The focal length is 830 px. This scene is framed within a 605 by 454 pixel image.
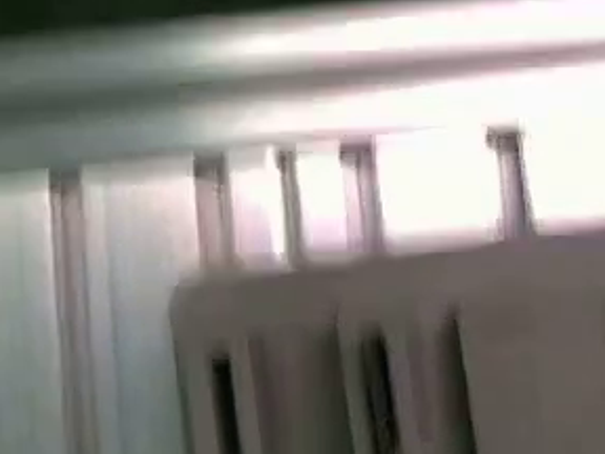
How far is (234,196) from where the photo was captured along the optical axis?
0.732ft

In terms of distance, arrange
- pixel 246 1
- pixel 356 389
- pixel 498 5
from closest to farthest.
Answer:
pixel 356 389 < pixel 498 5 < pixel 246 1

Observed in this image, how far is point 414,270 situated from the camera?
0.211m

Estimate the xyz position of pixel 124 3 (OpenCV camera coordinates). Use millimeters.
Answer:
(-222, -283, 1060)

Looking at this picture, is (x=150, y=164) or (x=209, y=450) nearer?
(x=209, y=450)

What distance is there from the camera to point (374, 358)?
194 mm

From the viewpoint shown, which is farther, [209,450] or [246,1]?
[246,1]

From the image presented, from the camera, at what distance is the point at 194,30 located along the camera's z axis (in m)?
0.226

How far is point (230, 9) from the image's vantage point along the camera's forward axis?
3.429ft

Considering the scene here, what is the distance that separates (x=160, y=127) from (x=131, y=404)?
0.240 ft

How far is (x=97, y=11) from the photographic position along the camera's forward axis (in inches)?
41.88

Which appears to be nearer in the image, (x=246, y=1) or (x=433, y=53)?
(x=433, y=53)

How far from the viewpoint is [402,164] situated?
0.219 m

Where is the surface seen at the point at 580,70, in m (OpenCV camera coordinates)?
(0.075, -0.042, 0.216)

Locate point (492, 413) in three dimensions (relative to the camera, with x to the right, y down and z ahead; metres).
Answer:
(0.046, 0.045, 0.200)

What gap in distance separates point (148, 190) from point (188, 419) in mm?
60

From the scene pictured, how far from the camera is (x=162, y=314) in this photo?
223mm

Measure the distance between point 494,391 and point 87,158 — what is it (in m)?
0.122

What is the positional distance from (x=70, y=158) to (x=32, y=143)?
0.011 m

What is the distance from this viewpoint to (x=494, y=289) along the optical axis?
209mm

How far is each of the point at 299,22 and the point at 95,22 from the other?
2.961 ft

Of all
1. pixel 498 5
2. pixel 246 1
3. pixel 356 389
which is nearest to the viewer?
pixel 356 389

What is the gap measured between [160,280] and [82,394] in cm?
3.6
